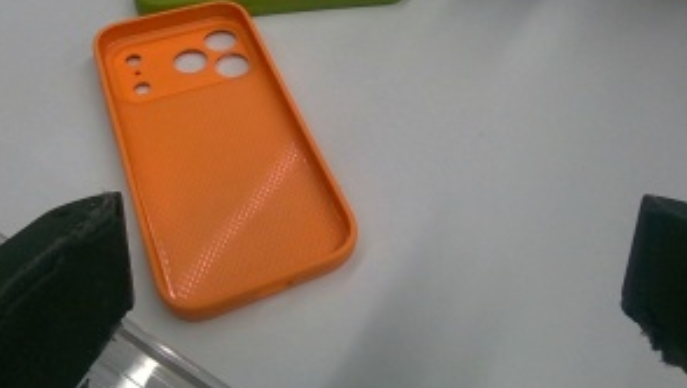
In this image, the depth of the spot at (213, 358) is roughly 171 mm.
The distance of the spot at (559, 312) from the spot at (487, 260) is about 31 mm.
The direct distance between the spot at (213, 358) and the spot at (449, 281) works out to 90 mm.
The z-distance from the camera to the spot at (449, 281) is 194 mm.
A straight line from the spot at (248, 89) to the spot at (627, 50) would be 209 mm long.
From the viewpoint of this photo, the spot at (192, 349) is 172 mm away.
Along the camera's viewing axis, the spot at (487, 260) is 201 mm out.
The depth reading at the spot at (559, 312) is 191 mm.
